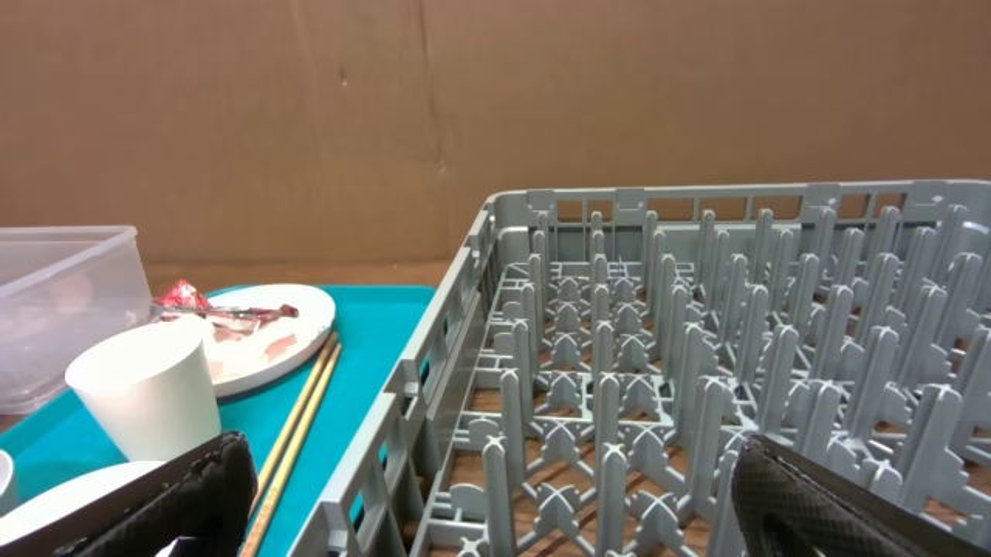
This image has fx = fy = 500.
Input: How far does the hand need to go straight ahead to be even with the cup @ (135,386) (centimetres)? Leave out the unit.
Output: 17.3
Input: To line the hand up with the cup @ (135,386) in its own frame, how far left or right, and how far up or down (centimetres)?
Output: 21.6 to the left / 11.4 down
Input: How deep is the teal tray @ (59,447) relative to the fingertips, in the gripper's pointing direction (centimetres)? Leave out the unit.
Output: 21.7
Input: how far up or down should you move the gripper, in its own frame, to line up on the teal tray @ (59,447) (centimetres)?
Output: 20.6 down
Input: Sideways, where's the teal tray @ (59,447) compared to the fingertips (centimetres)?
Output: 33.1 to the left
